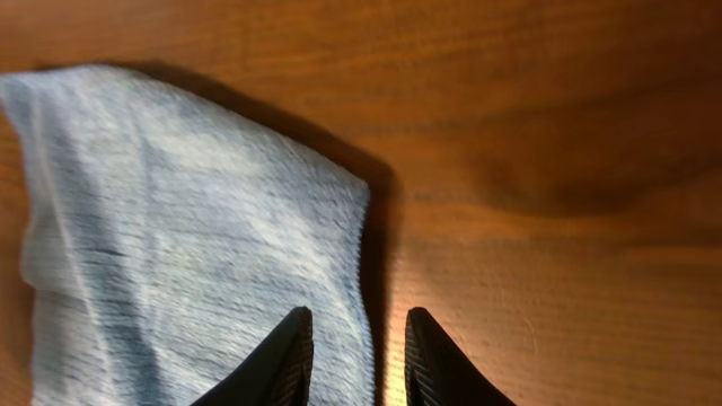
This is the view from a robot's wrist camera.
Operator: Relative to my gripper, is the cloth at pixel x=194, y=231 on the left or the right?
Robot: left
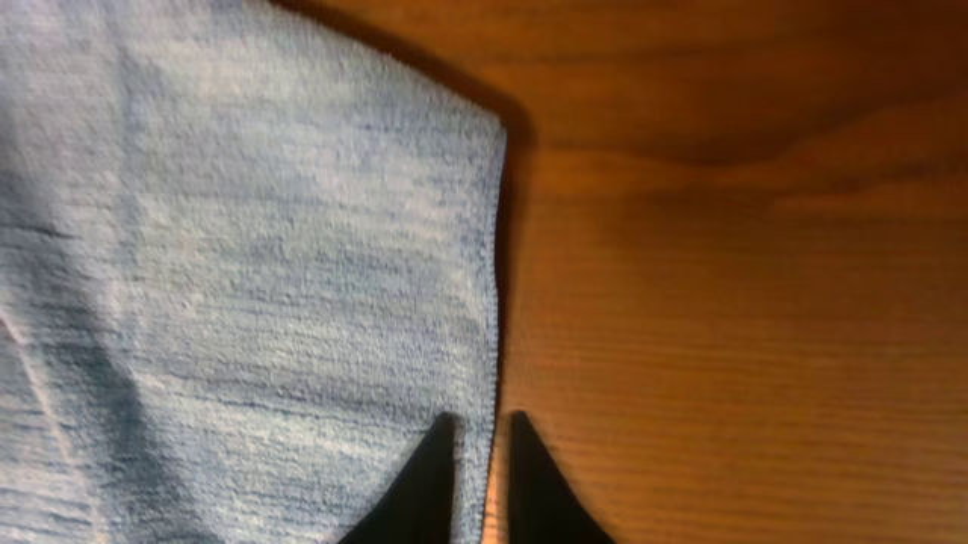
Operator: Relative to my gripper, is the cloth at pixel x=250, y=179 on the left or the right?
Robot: left
